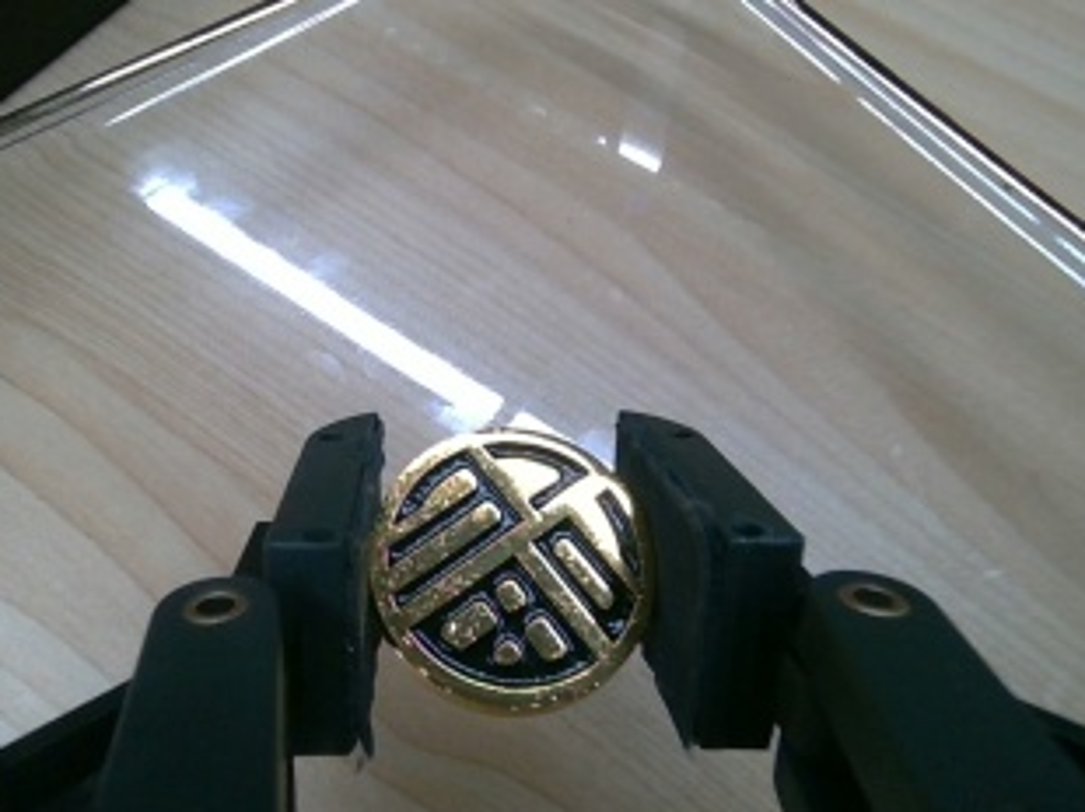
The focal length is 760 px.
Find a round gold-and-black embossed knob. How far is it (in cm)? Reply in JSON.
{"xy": [512, 561], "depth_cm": 8.7}
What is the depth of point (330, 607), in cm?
7.1
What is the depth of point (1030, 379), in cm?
16.3
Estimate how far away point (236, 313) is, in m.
0.162
